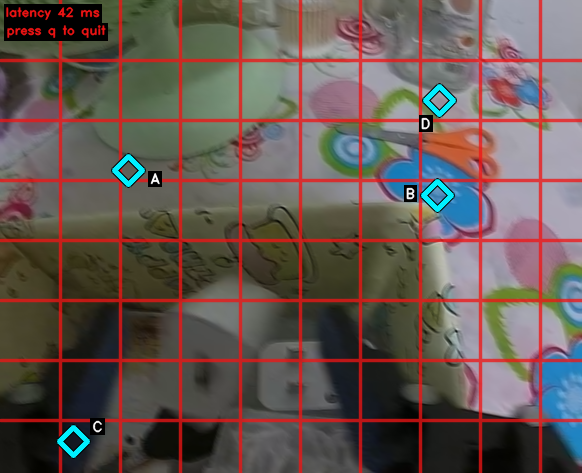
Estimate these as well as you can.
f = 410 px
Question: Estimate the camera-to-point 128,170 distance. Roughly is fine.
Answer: 294 mm

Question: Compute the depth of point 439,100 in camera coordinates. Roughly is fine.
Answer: 318 mm

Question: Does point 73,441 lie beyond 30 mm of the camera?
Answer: yes

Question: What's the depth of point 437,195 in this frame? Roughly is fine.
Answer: 269 mm

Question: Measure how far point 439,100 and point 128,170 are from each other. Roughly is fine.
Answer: 263 mm

